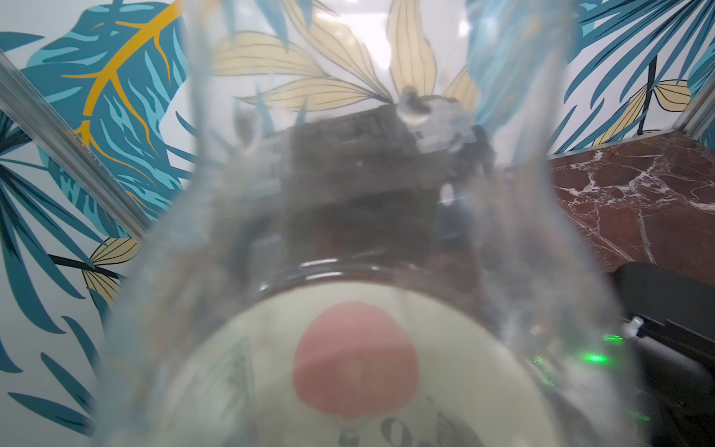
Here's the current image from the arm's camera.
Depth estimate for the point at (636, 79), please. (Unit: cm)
55.2 centimeters.

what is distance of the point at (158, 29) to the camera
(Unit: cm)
35.7 centimeters.

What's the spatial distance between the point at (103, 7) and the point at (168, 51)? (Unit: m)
0.074 meters.

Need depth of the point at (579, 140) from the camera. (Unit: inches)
24.5 inches.

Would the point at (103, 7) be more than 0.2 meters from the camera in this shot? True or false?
True.

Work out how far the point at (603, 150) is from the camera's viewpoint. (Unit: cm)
59.5 centimeters.

